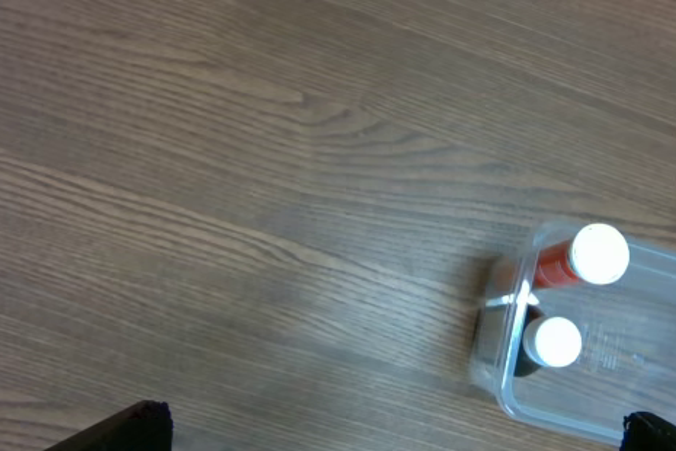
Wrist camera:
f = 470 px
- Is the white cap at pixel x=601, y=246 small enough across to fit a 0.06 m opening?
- yes
